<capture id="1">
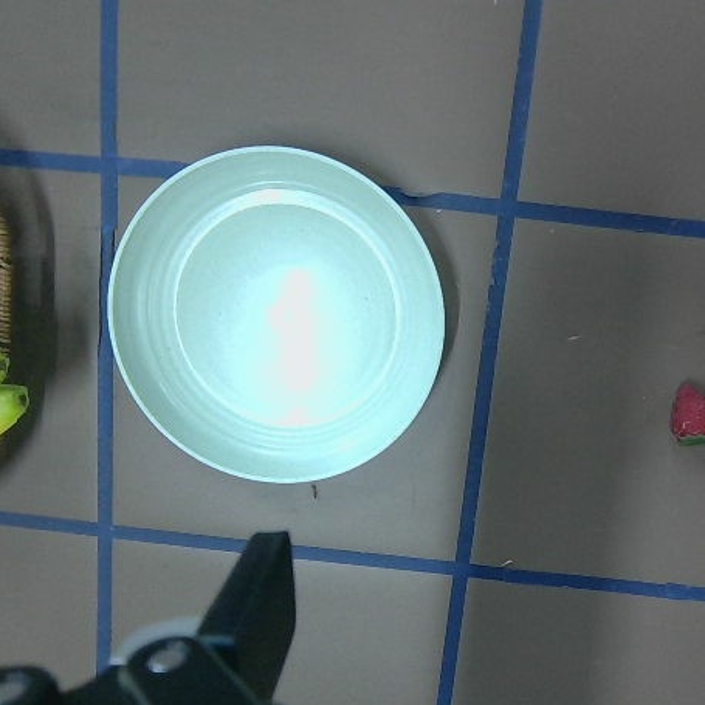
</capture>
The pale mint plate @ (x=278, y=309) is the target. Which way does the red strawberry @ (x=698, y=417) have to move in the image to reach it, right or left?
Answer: Left.
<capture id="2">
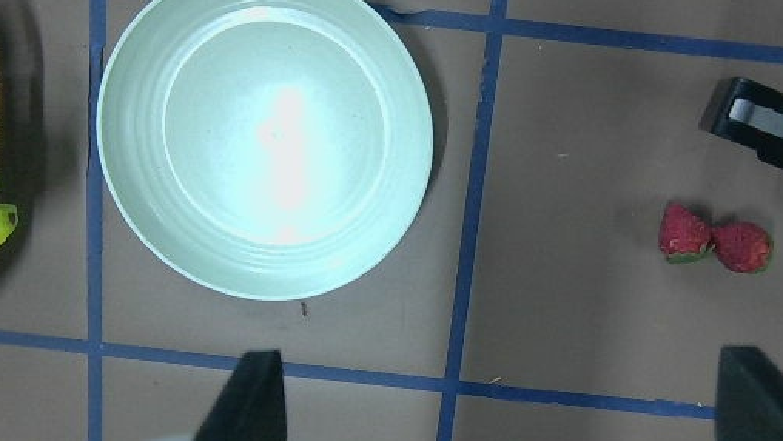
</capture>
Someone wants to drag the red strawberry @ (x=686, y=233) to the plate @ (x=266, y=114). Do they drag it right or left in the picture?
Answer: Left.
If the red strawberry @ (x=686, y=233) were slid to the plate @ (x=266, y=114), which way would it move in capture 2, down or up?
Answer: Up.
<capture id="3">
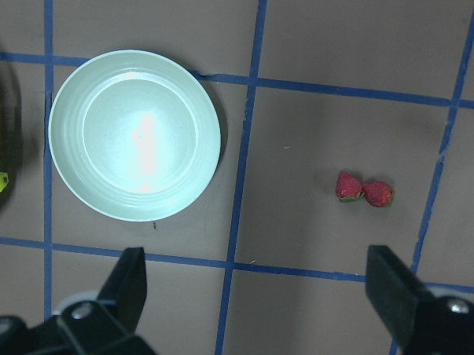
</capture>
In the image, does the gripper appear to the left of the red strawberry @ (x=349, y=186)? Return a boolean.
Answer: True
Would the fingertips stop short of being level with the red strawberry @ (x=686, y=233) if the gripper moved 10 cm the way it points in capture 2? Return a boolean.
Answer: True
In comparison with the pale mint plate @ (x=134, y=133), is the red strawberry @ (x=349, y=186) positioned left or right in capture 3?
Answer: Right.
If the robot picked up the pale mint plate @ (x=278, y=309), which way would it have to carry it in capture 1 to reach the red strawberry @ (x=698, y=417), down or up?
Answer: Down.
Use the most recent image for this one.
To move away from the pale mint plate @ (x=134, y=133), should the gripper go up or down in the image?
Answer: Down.
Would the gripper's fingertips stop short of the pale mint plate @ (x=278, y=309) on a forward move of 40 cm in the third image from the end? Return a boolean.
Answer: False
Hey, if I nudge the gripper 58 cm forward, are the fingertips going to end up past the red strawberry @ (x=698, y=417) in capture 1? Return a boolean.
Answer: True
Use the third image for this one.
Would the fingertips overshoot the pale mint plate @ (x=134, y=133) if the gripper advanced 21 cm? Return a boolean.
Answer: False
